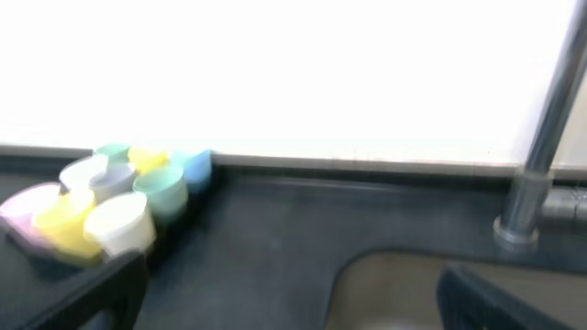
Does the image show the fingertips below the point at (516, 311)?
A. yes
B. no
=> B
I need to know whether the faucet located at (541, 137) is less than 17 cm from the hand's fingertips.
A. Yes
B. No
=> B
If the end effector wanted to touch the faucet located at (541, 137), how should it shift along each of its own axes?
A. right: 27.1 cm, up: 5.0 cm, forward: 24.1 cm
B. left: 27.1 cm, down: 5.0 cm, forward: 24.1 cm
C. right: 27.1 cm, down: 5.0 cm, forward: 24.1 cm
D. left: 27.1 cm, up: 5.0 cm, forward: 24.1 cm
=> C
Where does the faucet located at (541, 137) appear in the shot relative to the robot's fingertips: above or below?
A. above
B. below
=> A
